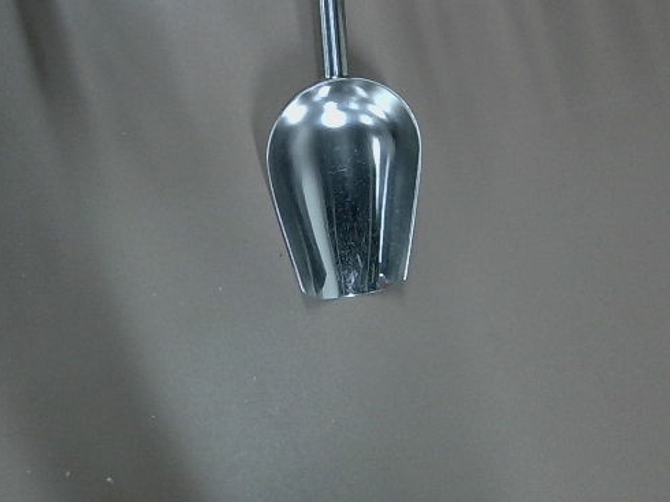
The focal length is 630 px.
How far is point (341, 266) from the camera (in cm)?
41.1
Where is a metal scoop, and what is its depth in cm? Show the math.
Position in the image: (342, 157)
Edge pixels: (287, 105), (410, 112)
Size in pixels = √((410 − 287)² + (112 − 105)²) = 123 px
Physical size ≈ 7.5 cm
Distance from the camera = focal length × physical size / size in pixels = 630 × 7.5 / 123 = 38.4 cm
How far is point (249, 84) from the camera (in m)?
0.420
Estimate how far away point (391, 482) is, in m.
0.432
